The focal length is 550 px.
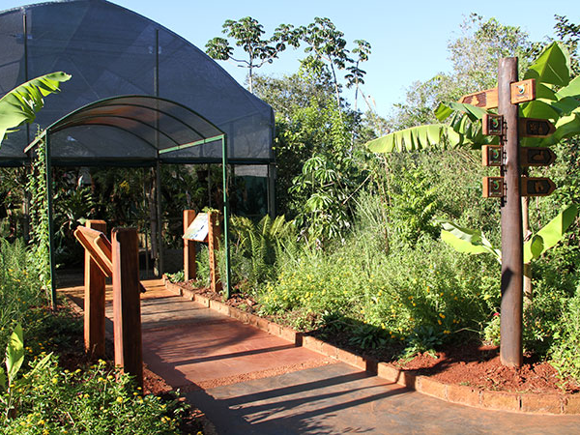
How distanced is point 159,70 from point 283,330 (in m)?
7.32

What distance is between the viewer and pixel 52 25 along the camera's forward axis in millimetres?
10974

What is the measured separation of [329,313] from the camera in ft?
22.7

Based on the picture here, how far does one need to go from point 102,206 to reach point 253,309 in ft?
19.6

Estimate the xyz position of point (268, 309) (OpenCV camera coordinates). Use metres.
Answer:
(-0.31, 1.31, 7.77)

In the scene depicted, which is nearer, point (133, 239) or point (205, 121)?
point (133, 239)

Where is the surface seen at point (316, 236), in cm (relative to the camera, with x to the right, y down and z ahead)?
(49, 34, 995)

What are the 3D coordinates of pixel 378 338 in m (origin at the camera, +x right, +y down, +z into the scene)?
(1.01, 1.38, 6.20)

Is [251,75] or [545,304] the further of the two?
[251,75]

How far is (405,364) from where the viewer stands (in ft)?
18.2

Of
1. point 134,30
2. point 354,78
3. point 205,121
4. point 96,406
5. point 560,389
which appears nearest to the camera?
point 96,406

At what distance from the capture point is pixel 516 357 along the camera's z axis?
511 cm

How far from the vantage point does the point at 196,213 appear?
1285 centimetres

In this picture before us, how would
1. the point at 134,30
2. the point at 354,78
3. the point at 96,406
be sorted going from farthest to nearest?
the point at 354,78 → the point at 134,30 → the point at 96,406

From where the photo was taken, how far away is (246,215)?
13153 millimetres

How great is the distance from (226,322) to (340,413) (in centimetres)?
364

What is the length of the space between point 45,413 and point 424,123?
14217mm

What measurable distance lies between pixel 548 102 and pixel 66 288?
9.22 metres

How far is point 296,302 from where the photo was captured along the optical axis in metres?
7.67

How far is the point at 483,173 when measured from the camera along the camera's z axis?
9.28 metres

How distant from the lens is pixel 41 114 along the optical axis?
1072 centimetres

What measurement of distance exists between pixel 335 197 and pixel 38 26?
680 centimetres

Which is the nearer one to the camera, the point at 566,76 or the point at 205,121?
the point at 566,76
